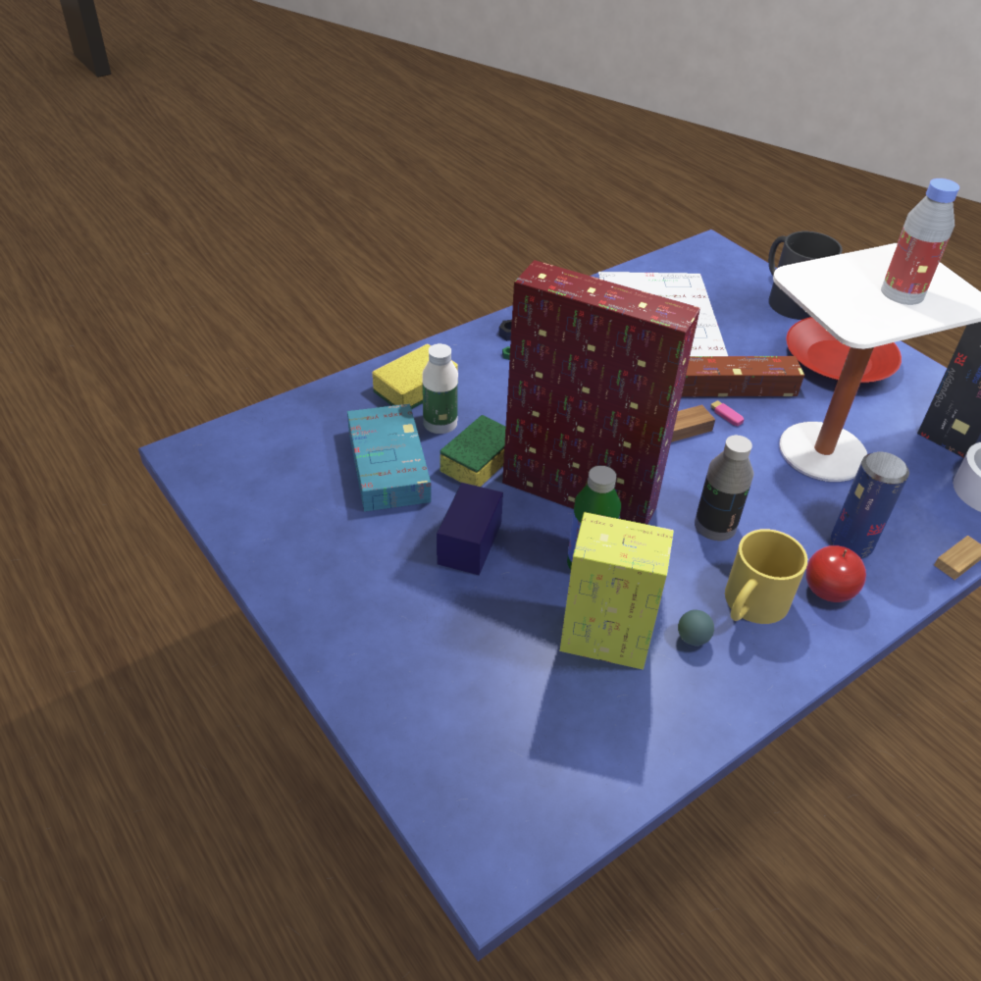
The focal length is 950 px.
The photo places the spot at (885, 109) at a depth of 320 cm.
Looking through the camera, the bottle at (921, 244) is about 105 cm away.
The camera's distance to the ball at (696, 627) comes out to 103 cm.
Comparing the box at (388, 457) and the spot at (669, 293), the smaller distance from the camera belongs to the box at (388, 457).
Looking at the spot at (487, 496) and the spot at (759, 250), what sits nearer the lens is the spot at (487, 496).
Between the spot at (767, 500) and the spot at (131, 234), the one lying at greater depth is the spot at (131, 234).
